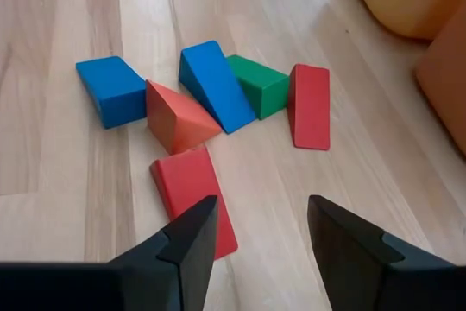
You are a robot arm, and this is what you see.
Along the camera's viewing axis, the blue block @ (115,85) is 166 mm out.
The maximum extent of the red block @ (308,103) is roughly 63 mm.
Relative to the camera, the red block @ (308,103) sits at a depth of 207 mm.
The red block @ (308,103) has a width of 32 mm.
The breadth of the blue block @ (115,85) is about 31 mm.
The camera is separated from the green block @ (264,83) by 196 mm.
